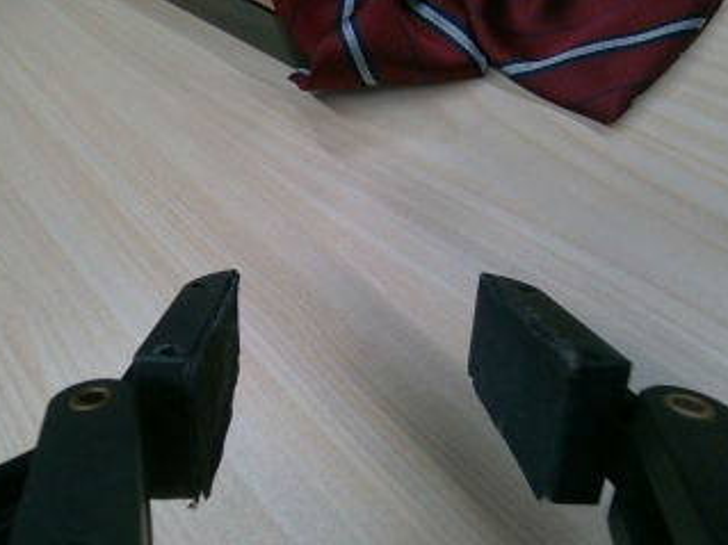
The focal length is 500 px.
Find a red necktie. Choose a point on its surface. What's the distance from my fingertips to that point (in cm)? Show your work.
Where the fingertips would meet: pixel (346, 300), depth ≈ 11.2 cm
Red necktie: pixel (585, 49), depth ≈ 16.6 cm
Ahead = object depth − fingertip depth = 16.6 − 11.2 = 5.4 cm
Right of the fingertips ≈ 8.5 cm
Down from the fingertips ≈ -8.1 cm
Straight-line distance = √(ahead² + right² + down²) = √(5.4² + 8.5² + (-8.1)²) = 12.9 cm
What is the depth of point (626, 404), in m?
0.068
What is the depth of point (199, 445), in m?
0.073
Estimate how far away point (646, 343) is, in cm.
13.5
